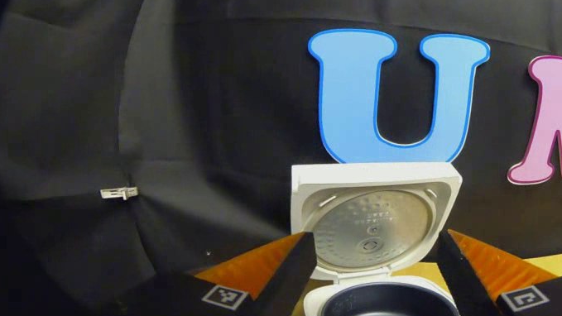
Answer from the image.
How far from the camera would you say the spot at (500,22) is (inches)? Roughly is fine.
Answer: Measured from the camera, the spot at (500,22) is 11 inches away.
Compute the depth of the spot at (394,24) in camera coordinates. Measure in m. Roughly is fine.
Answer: Relative to the camera, the spot at (394,24) sits at a depth of 0.37 meters.
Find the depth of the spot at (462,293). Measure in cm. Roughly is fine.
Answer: The estimated depth of the spot at (462,293) from the camera is 8 centimeters.
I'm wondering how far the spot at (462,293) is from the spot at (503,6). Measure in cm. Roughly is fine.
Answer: Measured point to point, the spot at (503,6) and the spot at (462,293) are 52 centimeters apart.
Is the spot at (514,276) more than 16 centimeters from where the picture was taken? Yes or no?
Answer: No
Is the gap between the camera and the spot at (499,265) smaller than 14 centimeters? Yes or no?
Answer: Yes
